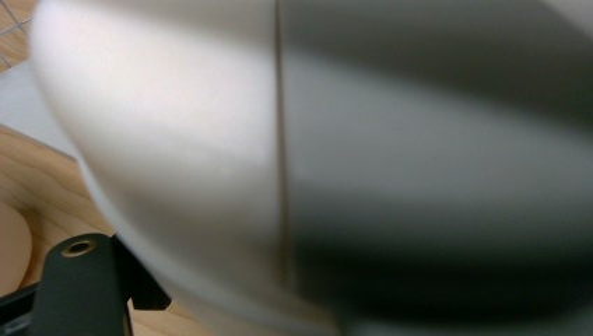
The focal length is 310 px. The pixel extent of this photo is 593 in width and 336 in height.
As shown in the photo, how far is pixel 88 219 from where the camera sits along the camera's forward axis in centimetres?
17.1

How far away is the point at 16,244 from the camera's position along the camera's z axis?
0.147 m

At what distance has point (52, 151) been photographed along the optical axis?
204 mm

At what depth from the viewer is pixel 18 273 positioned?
0.145 m

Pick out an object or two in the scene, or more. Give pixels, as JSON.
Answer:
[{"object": "bowl", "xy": [350, 153]}]

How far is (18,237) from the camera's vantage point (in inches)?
5.87

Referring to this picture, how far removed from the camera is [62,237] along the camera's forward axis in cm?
16.5

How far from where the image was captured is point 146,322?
0.421 feet

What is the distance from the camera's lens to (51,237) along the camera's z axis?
0.165m
